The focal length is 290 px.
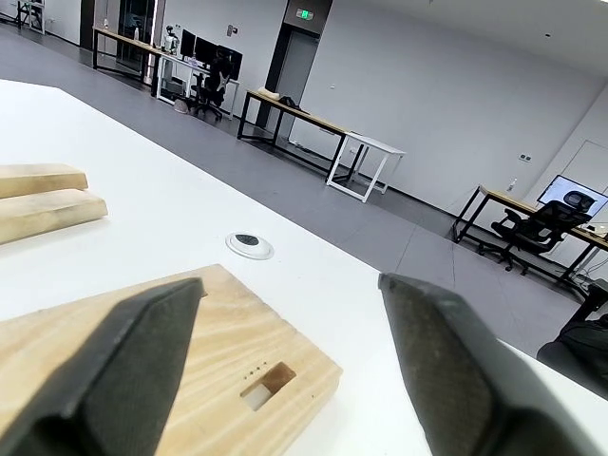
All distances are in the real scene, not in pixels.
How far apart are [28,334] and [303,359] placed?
0.493ft

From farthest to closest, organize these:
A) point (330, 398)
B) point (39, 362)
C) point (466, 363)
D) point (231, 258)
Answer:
1. point (231, 258)
2. point (330, 398)
3. point (39, 362)
4. point (466, 363)

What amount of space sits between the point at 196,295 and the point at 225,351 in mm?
90

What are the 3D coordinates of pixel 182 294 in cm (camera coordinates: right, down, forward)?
(-3.6, 1.4, 8.6)

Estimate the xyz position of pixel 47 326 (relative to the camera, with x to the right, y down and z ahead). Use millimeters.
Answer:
(-138, 43, 156)

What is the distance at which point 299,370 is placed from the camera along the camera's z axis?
17.8 cm

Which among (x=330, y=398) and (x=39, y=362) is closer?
(x=39, y=362)

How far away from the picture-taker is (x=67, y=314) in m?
0.166

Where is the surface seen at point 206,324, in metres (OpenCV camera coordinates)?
(-0.061, 0.049, 0.184)

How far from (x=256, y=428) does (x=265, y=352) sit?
4.5 centimetres

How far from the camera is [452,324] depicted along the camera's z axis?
63 mm

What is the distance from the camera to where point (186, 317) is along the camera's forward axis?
8.8 centimetres

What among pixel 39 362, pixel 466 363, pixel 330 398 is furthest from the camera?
pixel 330 398

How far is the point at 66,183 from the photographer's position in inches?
11.27

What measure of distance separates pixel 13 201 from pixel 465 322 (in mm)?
339

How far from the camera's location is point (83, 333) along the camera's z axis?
0.157 m

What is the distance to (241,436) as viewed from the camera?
136 mm

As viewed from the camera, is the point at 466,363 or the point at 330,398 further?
the point at 330,398

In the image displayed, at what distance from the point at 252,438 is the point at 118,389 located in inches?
4.05

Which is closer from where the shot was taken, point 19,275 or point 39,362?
point 39,362

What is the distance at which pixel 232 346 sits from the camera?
0.176m

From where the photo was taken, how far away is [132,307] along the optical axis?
0.224 ft

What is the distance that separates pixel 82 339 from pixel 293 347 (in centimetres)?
11.9
